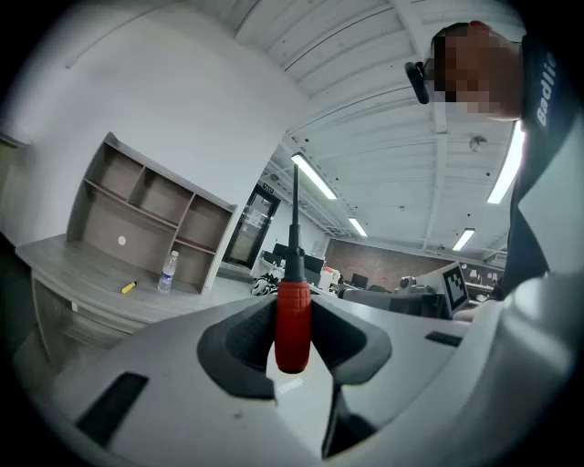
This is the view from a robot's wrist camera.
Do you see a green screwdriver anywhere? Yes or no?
no
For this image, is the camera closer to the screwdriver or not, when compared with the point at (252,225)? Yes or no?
yes
